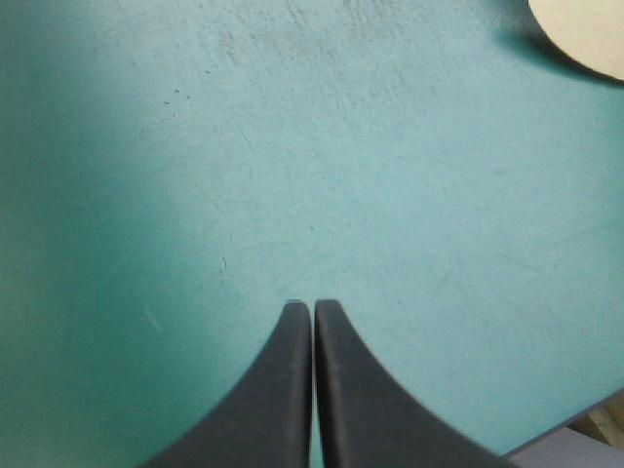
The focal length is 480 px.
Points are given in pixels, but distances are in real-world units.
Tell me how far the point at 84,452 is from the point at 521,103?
1.286 feet

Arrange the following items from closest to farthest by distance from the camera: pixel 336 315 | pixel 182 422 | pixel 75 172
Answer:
pixel 336 315 → pixel 182 422 → pixel 75 172

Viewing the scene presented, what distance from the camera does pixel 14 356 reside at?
28.6 centimetres

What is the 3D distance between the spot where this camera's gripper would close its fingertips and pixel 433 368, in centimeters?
20.3

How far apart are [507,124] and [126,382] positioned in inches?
13.03

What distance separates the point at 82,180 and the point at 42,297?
8.5cm

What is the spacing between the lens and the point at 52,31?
404 millimetres

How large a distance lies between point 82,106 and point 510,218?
329 millimetres

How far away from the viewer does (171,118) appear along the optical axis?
1.215ft

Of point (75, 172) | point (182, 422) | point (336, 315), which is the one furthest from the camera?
point (75, 172)

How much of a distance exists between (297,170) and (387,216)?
7.4cm

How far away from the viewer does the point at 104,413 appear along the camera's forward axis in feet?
0.902

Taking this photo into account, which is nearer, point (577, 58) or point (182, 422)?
point (182, 422)

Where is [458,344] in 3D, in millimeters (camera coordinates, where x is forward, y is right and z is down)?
(304, 94, 85)

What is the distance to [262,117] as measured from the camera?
1.235ft

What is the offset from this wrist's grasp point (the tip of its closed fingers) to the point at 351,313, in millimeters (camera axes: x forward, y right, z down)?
(189, 26, 35)

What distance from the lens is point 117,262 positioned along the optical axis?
0.315 metres

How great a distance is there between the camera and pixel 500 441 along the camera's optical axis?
0.280 meters

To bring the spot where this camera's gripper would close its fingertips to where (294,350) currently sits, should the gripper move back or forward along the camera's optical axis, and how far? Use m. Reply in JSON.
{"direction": "back", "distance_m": 0.029}

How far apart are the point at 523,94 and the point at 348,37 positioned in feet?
0.505

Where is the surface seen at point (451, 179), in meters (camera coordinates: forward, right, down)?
(0.360, 0.107, -0.022)

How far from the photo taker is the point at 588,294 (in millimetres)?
325

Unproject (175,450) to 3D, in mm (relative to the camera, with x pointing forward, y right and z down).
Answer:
(62, -17, 31)

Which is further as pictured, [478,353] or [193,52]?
[193,52]

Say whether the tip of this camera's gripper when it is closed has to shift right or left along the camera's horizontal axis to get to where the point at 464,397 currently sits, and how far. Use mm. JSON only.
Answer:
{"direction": "right", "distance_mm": 92}

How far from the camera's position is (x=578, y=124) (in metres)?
0.392

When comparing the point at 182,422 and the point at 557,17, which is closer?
the point at 182,422
